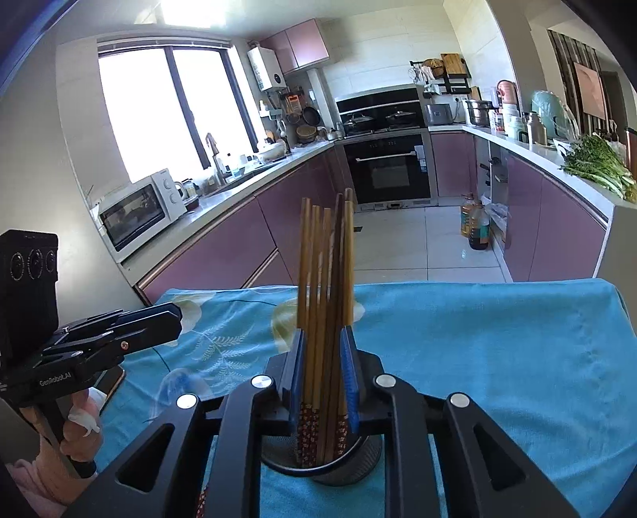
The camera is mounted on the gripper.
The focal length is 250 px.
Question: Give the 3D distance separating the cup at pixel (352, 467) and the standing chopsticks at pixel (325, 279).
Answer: Roughly 0.137 meters.

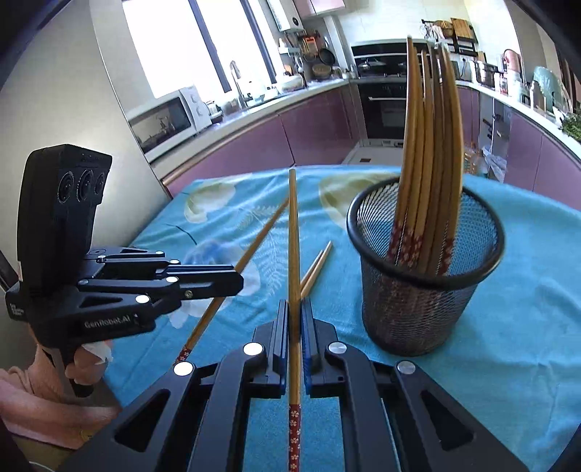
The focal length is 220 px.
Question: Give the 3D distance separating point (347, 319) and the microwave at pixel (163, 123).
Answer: Roughly 0.974 meters.

